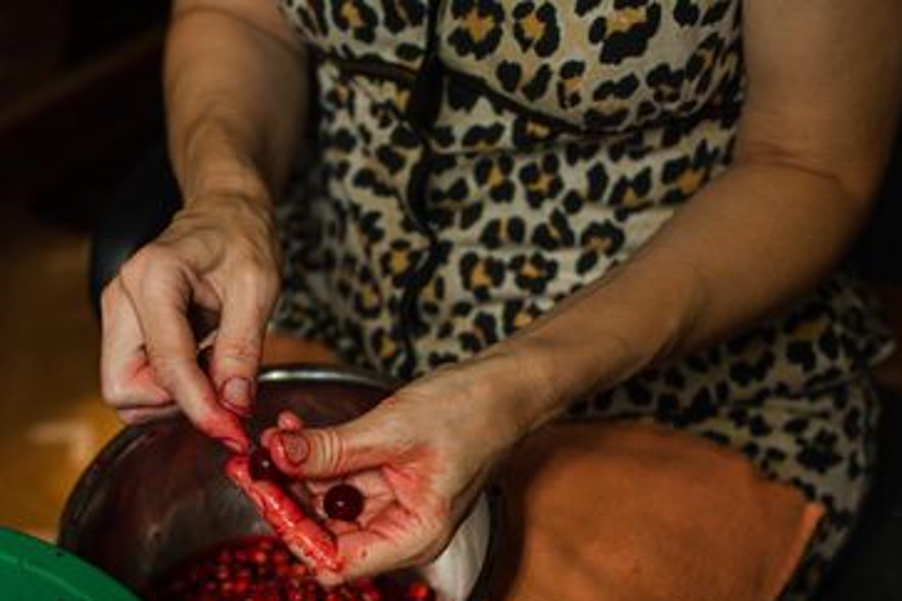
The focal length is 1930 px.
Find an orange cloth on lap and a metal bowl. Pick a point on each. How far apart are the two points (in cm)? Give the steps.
Orange cloth on lap: pixel (642, 545), depth: about 104.3 cm
Metal bowl: pixel (205, 510), depth: about 109.9 cm
Gap in the image plane: about 23.9 cm
Depth gap = 109.9 - 104.3 = 5.6 cm
Distance = sqrt(gap in the image plane^2 + depth gap^2) = sqrt(23.9^2 + 5.6^2) = 24.5 cm
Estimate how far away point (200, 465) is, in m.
1.08
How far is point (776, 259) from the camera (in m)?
1.03
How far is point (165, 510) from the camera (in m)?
1.07
